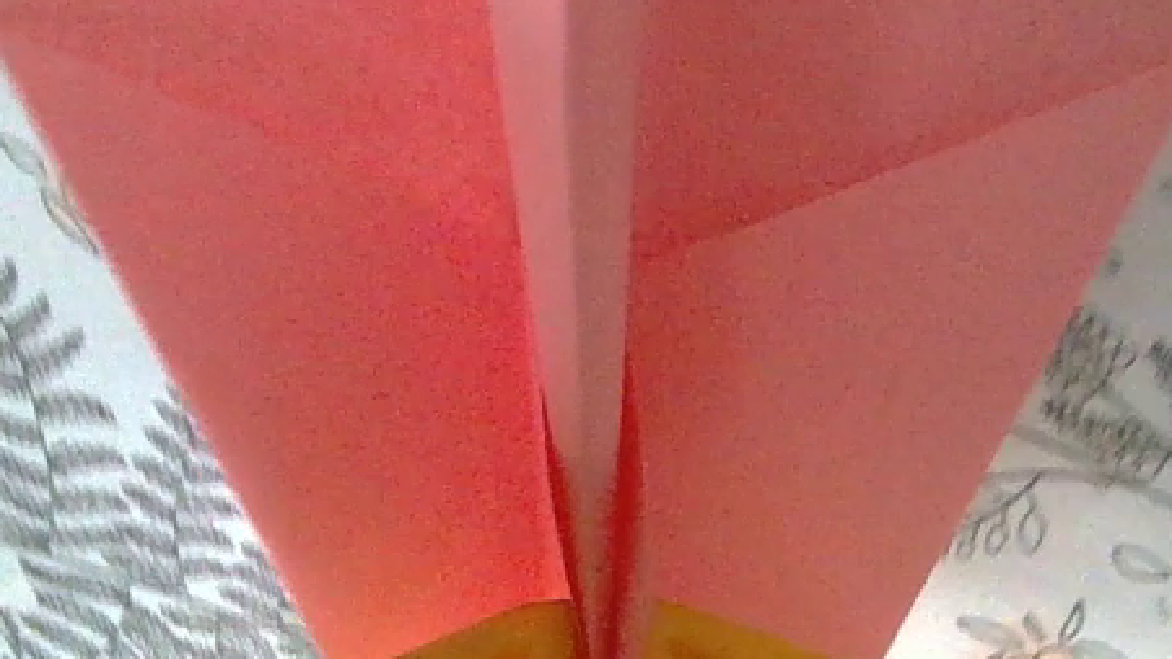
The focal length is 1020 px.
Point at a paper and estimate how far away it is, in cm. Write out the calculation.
Pixel: (359, 19)
Edges: (60, 156), (1147, 156)
Apparent size = 1147 - 60 = 1087 px
Real size ~ 8.6 cm
Distance from the camera = focal length * real size / apparent size = 1020 * 8.6 / 1087 = 8.1 cm
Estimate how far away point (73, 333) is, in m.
0.130
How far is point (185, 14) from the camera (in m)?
0.077
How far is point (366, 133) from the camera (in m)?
0.078
